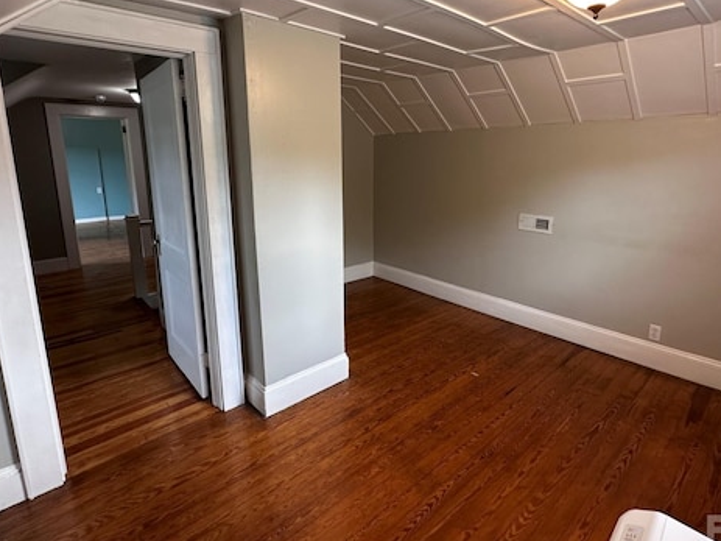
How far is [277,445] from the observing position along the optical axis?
7.52 ft

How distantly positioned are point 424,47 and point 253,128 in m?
1.18

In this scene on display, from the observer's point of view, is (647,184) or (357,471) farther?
(647,184)

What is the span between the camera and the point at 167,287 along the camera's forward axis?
2942mm

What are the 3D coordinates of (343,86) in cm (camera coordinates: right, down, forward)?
(-17, -180, 377)

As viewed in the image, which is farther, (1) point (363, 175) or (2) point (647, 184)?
(1) point (363, 175)

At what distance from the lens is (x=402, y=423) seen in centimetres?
245

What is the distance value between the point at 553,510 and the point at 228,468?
154cm

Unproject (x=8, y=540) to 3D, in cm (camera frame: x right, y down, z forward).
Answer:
(-143, 108, 179)

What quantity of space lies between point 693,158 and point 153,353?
161 inches

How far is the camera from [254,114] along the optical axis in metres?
2.03

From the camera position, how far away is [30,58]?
3113mm

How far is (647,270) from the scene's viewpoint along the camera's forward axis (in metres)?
2.87

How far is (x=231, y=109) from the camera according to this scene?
2117 millimetres

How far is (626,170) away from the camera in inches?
111

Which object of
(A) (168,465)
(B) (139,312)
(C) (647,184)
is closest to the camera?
(A) (168,465)

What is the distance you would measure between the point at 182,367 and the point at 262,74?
205 cm

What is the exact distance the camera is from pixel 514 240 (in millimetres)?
3572

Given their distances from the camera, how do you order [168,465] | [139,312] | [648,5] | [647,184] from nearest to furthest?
[648,5]
[168,465]
[647,184]
[139,312]

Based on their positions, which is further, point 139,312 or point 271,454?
point 139,312

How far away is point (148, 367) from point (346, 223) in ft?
8.06

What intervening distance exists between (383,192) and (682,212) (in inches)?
112

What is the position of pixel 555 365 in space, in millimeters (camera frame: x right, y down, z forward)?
(1441, 682, 3041)
